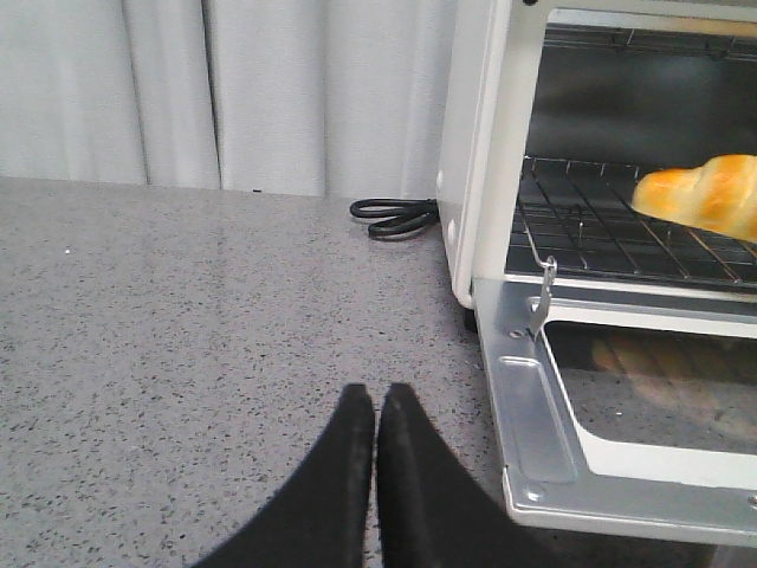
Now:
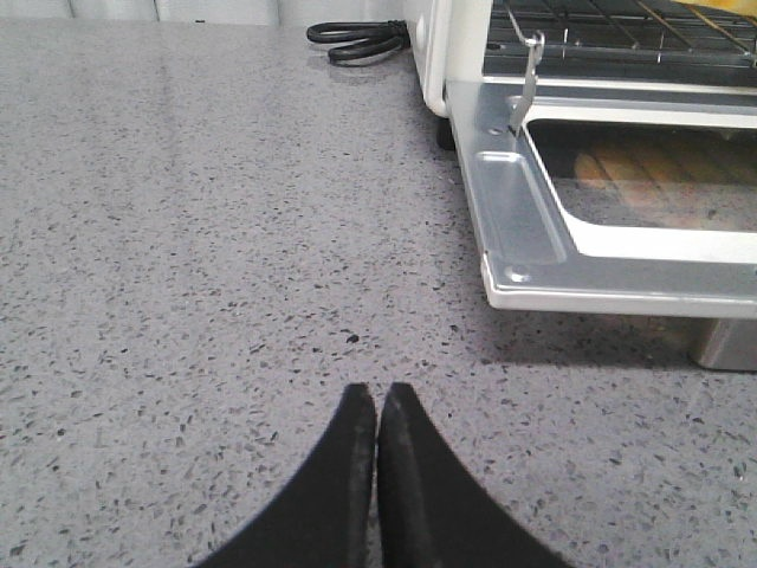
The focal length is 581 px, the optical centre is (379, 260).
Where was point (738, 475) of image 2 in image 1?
out of view
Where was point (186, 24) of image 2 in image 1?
[245, 193]
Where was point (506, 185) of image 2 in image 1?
[525, 392]
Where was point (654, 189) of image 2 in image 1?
[666, 386]
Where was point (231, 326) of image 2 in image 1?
hidden
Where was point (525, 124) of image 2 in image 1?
[543, 327]
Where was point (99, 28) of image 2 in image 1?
[170, 197]
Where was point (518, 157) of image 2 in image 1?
[536, 364]
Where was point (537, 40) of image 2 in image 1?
[551, 263]
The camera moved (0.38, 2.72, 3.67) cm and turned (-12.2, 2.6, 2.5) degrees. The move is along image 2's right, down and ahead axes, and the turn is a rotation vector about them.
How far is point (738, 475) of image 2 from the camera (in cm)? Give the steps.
In image 1: out of view, so can't triangulate
Estimated depth ≈ 15.9 cm
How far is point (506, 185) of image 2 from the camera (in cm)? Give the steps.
In image 1: (525, 392)
Lens distortion: small
With the camera's turn undone = (525, 392) rotated by (12.2, -2.6, -2.5) degrees = (497, 260)
Shift in y = 260 - 185 = 75 px
Pixels from centre = 260 - 260 = 0 px
Depth = (focal length * move down - pixels from centre * move ahead) / shift = (581 * 2.72 - 0 * 3.67) / 75 = (1580.32 - 0) / 75 = 1580.32 / 75 = 21.1 cm
